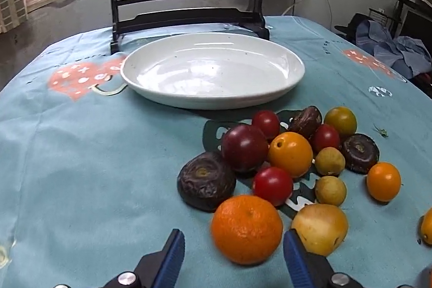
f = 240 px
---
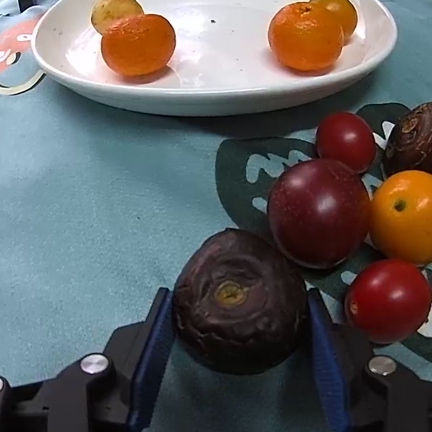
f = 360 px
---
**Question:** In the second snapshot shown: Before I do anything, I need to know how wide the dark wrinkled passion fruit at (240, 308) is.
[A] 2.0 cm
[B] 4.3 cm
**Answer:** [B]

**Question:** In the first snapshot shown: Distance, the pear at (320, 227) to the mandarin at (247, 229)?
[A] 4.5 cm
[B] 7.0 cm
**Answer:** [A]

